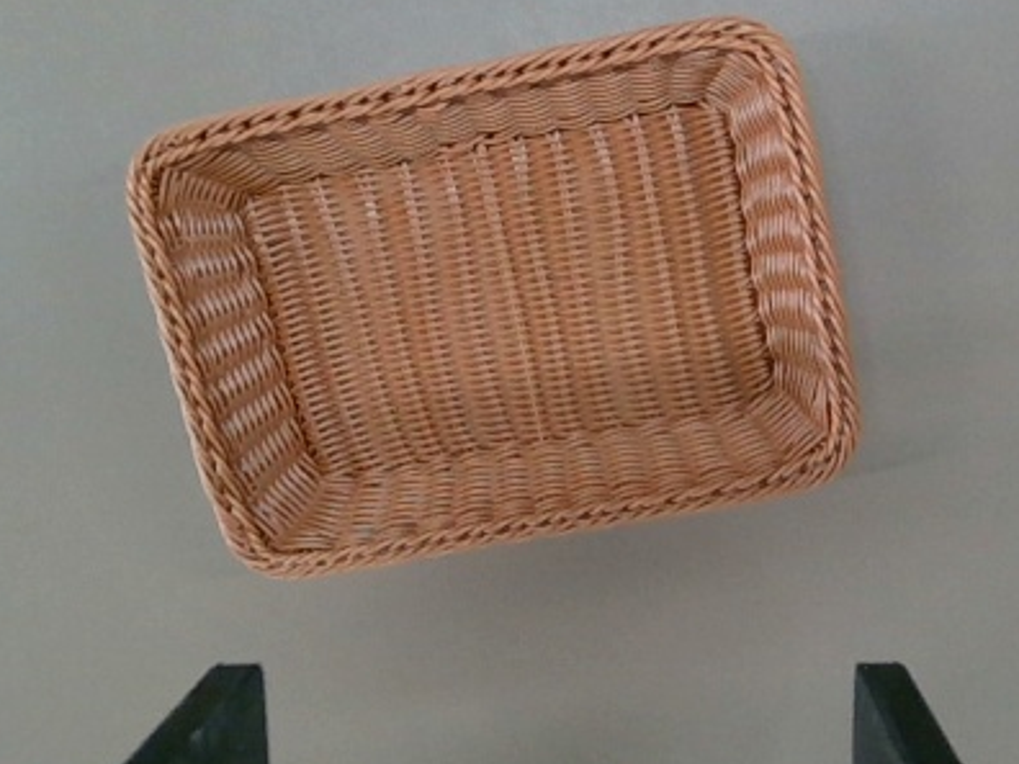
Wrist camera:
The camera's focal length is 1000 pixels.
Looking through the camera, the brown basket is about 56 cm away.
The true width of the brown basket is 24 cm.
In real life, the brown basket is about 34 cm long.
